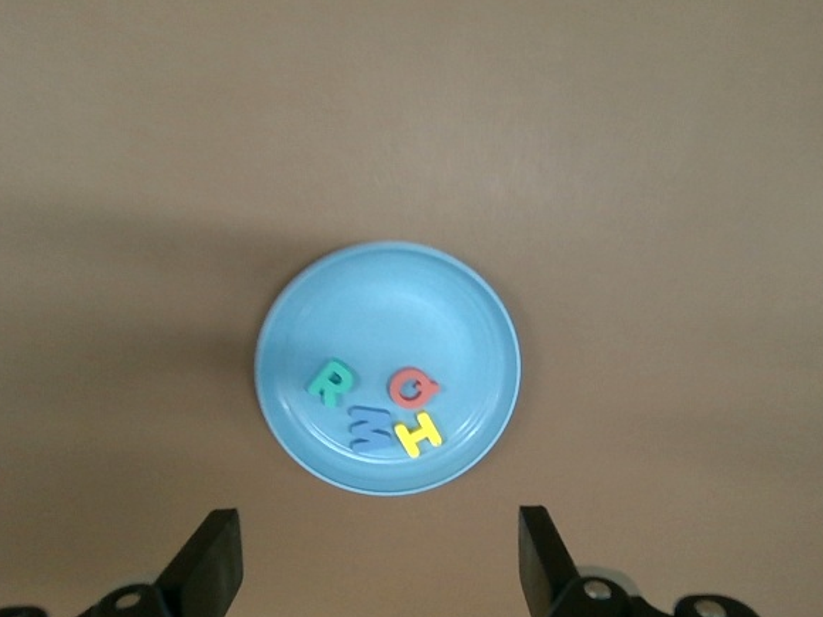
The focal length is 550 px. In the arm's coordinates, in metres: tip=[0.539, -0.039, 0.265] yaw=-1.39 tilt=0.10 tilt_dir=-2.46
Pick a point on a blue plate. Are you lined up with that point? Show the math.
Blue plate: pixel (389, 353)
Going straight down, the gripper lands at: (381, 326)
Error right in the picture: about 0.006 m
Error up in the picture: about -0.022 m
Picture right, in the arm's axes = (cos(yaw), sin(yaw)) = (cos(-1.39), sin(-1.39)) = (0.180, -0.984)
Picture up, in the arm's axes = (-sin(yaw), cos(yaw)) = (0.984, 0.180)
Move = error right * picture right + error up * picture up = 0.006 * (0.180, -0.984) + (-0.022) * (0.984, 0.180) = (-0.021, -0.010) m
New position = tip + move = (0.539, -0.039) + (-0.021, -0.010) = (0.518, -0.049) m
Length of the move = sqrt((-0.021)^2 + (-0.010)^2) = 0.023 m
Lined up (within 0.02 m)? 0.023 >= 0.02, so no
